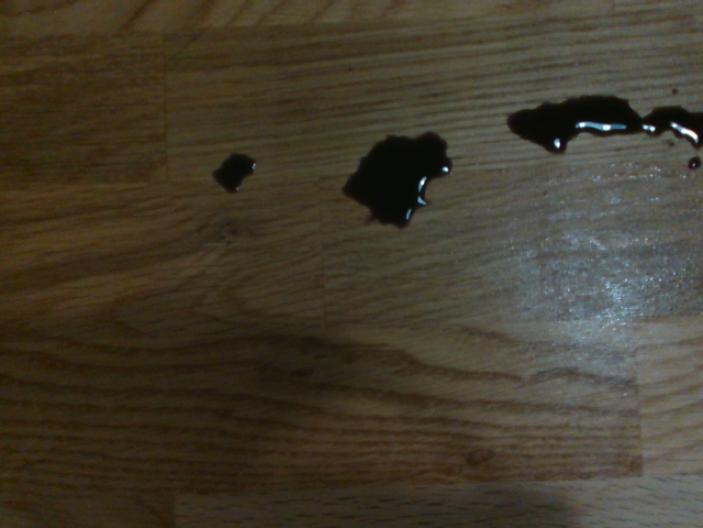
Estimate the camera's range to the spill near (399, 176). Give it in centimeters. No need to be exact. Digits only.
23
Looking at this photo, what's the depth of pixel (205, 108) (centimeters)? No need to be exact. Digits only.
23
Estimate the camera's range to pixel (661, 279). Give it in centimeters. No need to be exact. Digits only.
22
